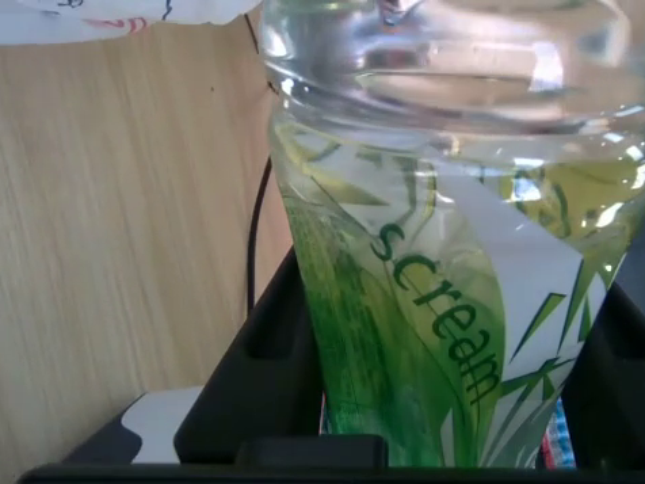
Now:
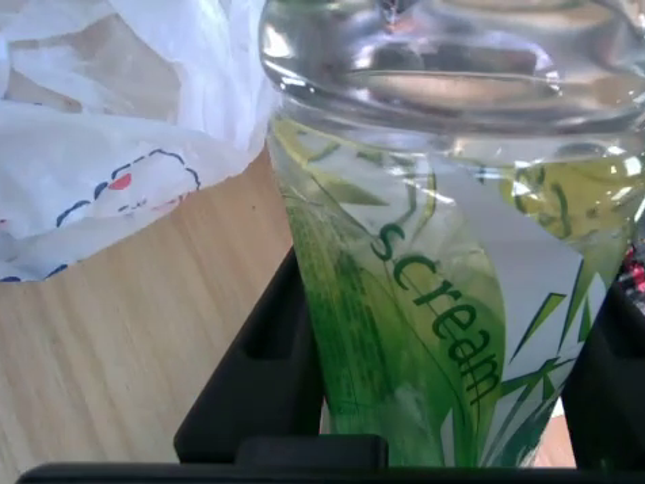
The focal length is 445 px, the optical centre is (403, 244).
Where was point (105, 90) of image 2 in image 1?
out of view
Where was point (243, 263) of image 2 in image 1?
[191, 152]
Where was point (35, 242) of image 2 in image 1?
out of view
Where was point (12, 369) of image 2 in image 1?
out of view
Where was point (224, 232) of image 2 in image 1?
[175, 106]
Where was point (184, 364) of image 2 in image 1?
[94, 253]
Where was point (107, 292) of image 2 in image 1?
[0, 123]
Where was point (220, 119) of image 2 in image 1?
out of view
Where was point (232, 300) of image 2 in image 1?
[169, 191]
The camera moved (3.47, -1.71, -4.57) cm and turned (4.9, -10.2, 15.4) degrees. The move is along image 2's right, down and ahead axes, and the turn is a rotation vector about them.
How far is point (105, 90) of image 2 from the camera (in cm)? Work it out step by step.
Match in image 1: out of view, so can't triangulate
Depth by eye ≈ 26.3 cm
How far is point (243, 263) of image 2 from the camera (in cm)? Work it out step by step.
Match in image 1: (191, 152)
Lens distortion: small
With the camera's turn undone = (191, 152) rotated by (-4.9, 10.2, -15.4) degrees = (272, 240)
Parallax in x = 272 - 243 = 29 px
Pixels from centre = 272 - 403 = -131 px
Depth = (focal length × move right - pixels from centre × move ahead) / parallax = (445 × 3.47 - (-131) × (-4.57)) / 29 = (1544.15 - 598.67) / 29 = 945.48 / 29 = 32.6 cm
